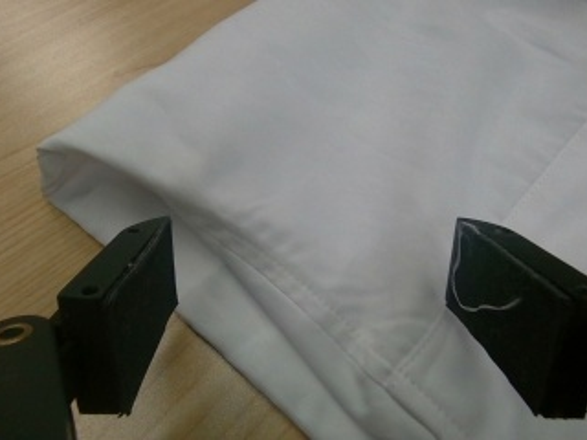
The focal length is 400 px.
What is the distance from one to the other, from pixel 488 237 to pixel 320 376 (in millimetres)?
57

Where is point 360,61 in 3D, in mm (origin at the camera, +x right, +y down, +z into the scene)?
(27, -65, 165)

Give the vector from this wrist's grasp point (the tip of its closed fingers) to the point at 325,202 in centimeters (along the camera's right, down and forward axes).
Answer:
(0.4, -1.3, 0.0)

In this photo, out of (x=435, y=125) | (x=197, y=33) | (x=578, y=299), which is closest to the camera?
(x=578, y=299)

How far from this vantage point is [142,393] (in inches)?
4.13

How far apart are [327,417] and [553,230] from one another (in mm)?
88

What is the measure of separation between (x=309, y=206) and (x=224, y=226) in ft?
0.079

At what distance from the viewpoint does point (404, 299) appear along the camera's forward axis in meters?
0.100

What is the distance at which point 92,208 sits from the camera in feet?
0.385

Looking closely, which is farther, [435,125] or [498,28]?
[498,28]

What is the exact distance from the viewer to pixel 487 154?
5.88 inches

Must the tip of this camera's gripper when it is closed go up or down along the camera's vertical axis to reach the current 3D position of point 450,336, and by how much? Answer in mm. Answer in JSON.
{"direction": "down", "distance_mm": 21}

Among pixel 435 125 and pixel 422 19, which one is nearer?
pixel 435 125

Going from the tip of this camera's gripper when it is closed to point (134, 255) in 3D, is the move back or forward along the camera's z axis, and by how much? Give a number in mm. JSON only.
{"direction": "back", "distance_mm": 40}

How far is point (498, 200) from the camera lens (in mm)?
130

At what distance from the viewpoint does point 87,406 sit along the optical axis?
2.57 inches

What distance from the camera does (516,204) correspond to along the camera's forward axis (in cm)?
12.9

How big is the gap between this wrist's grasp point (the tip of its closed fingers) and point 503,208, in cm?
6.4

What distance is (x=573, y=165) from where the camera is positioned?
0.490 feet

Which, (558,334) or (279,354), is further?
(279,354)

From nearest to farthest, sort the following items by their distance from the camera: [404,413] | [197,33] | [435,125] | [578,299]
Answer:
[578,299]
[404,413]
[435,125]
[197,33]

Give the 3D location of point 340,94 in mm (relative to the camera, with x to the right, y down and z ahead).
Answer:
(18, -48, 153)

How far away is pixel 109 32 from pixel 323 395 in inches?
6.96

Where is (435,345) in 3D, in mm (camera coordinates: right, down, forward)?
(34, 30, 96)

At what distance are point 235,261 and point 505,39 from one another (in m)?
0.166

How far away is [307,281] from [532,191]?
0.282 feet

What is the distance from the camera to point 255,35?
0.157 meters
